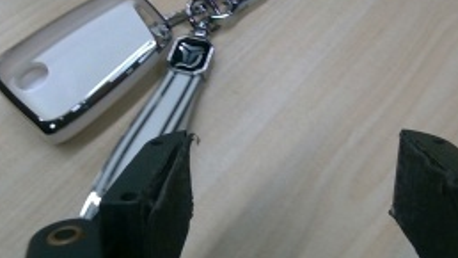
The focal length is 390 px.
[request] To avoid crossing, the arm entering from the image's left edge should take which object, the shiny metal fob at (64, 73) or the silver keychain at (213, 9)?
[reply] The shiny metal fob.
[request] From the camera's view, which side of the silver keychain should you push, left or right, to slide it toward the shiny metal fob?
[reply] Right.
